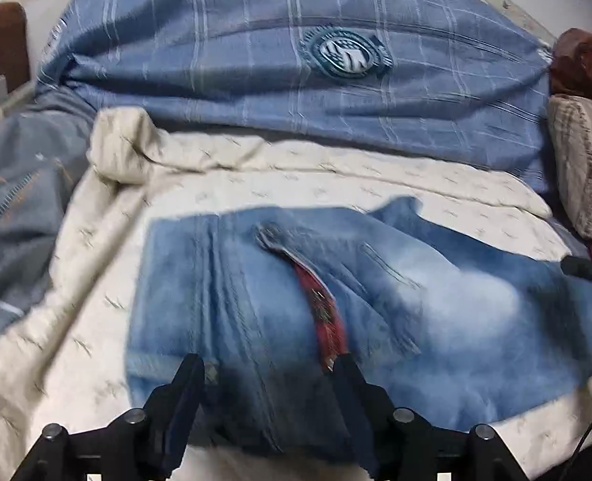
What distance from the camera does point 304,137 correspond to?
44.4 centimetres

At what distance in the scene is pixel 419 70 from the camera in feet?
1.446

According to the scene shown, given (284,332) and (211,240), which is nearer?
(284,332)

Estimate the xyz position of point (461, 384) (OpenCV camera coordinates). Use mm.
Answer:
(129, 101, 175)

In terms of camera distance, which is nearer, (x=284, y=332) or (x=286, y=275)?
(x=284, y=332)

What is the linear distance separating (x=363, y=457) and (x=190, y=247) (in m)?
0.173

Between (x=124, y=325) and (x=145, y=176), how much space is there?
0.210 m

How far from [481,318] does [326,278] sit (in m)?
0.165

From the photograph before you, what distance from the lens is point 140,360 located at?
13.6 cm

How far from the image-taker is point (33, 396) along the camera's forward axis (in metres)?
0.129

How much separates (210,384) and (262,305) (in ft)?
0.188

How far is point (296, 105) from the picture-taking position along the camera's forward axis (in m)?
0.445

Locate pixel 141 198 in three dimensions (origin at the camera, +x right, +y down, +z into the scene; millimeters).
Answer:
(-181, -56, 310)

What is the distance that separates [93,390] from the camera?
15.2 centimetres

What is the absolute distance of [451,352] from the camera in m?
0.197

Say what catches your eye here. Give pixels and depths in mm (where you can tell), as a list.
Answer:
- blue plaid quilt (268, 54): 399 mm
- striped pillow (591, 163)
- cream sheet (78, 339): 179 mm

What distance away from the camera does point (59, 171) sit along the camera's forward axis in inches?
9.72

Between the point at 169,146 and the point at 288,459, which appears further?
the point at 169,146
